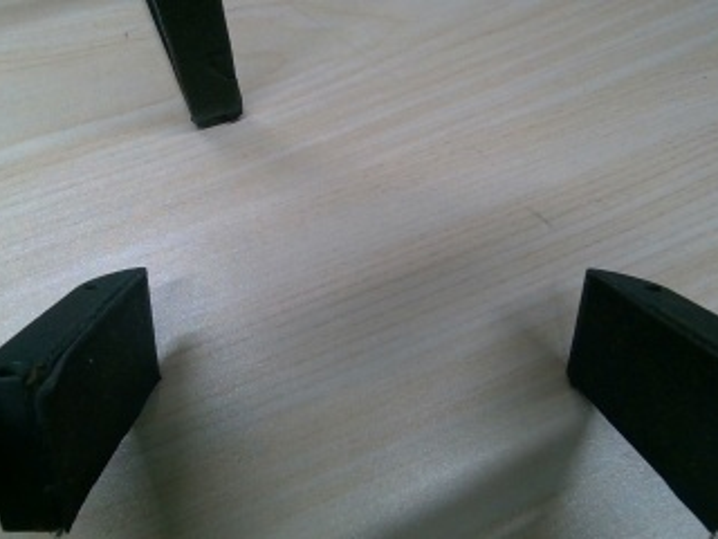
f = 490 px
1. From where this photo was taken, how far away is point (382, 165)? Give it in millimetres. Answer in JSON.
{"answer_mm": 157}
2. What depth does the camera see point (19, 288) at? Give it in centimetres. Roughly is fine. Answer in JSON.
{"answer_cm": 12}
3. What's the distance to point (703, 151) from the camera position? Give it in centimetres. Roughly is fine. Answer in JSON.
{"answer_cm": 17}
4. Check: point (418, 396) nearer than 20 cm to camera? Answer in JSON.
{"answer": true}
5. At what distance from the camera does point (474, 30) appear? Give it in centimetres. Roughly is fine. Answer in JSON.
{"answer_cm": 19}
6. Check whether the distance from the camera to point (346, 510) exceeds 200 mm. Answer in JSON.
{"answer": false}
